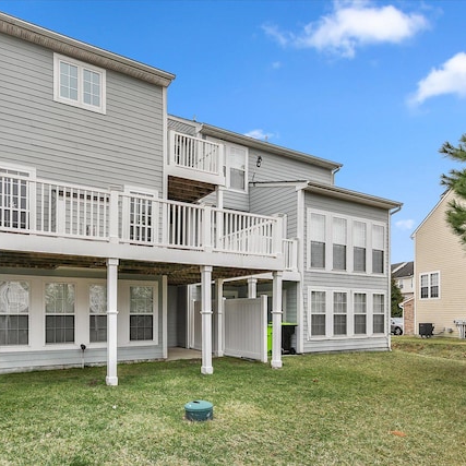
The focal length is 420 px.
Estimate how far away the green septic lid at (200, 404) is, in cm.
562.9
